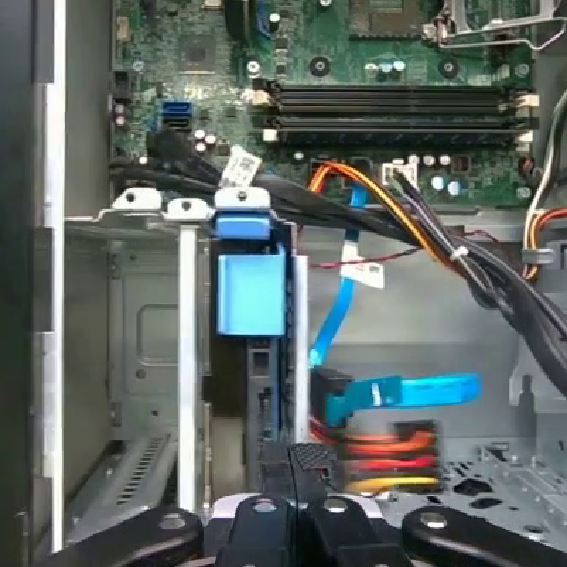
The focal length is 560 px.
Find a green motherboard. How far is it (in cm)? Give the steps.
Position in the image: (344, 3)
Edges: (115, 48), (531, 59)
Apparent size = √((531 - 115)² + (59 - 48)²) = 416 px
Real size ≈ 24.2 cm
Depth = focal length · real size / apparent size = 560 · 24.2 / 416 = 32.6 cm
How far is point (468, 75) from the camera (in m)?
0.327
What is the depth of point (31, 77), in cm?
16.7
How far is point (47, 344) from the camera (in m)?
0.171
